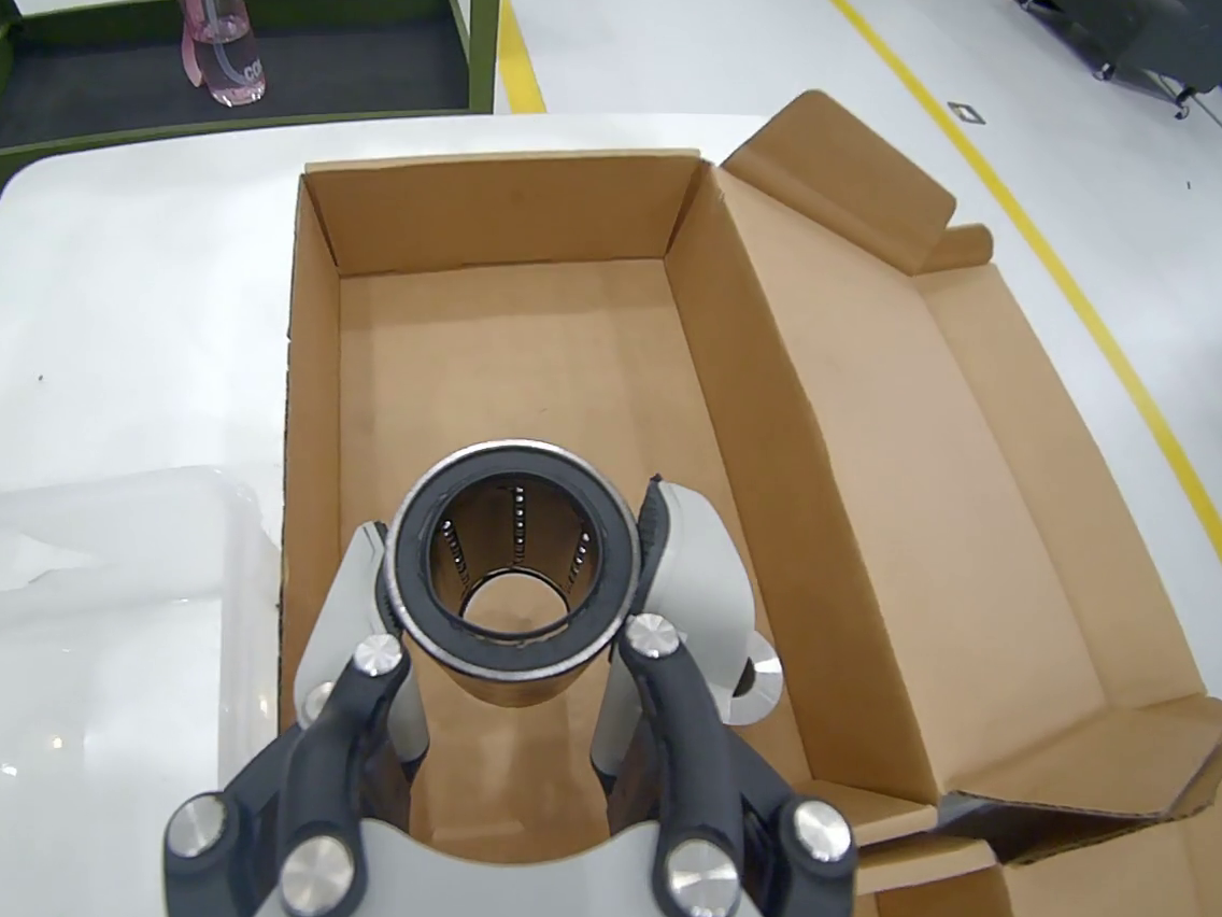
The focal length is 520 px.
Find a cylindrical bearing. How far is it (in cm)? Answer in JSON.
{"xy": [418, 580], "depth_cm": 10.4}
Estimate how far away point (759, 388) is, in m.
0.244
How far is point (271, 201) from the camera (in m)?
0.332
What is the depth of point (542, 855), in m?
0.207
